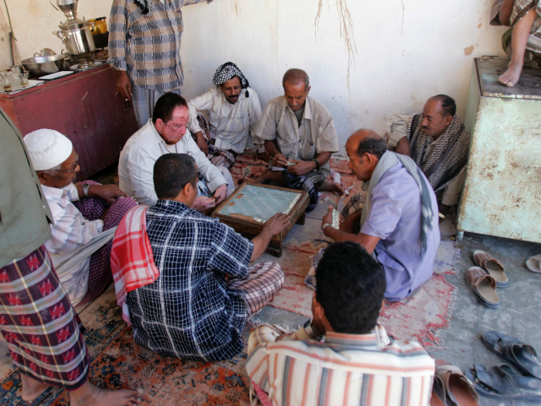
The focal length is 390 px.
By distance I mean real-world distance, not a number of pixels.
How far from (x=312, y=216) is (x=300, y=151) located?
81cm

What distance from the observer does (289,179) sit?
11.9ft

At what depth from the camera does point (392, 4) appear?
143 inches

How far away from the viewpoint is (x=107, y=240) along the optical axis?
248 cm

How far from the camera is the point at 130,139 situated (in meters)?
3.02

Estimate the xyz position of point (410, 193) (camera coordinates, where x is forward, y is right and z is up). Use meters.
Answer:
(2.21, 0.80, 0.05)

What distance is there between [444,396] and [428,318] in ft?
2.27

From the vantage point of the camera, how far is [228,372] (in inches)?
82.0

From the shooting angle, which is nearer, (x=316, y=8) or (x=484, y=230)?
(x=484, y=230)

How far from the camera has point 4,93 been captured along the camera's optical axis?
337 centimetres

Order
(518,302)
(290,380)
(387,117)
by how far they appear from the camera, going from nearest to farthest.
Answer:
(290,380) → (518,302) → (387,117)

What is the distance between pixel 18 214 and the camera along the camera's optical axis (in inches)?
53.8

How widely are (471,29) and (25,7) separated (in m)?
6.00

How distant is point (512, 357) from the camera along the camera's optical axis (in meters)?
2.04

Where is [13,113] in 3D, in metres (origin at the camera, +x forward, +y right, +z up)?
(3.42, -2.27, 0.79)

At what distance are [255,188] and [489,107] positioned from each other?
179cm

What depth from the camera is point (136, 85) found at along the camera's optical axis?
12.8ft

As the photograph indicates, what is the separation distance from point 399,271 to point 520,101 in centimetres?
131

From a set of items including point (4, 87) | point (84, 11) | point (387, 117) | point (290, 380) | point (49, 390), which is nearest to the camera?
point (290, 380)

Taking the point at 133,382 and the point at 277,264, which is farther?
the point at 277,264

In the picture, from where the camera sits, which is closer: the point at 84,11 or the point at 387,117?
the point at 387,117

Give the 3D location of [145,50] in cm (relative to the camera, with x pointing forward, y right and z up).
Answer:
(374, -121, 147)

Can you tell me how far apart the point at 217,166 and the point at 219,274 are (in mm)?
2018
